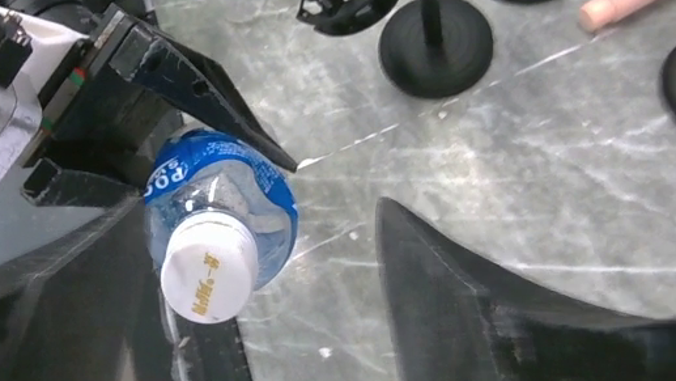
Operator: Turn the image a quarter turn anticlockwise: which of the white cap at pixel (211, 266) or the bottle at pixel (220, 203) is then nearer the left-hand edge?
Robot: the bottle
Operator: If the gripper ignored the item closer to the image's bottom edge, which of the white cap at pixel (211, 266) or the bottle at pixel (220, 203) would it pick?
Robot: the bottle
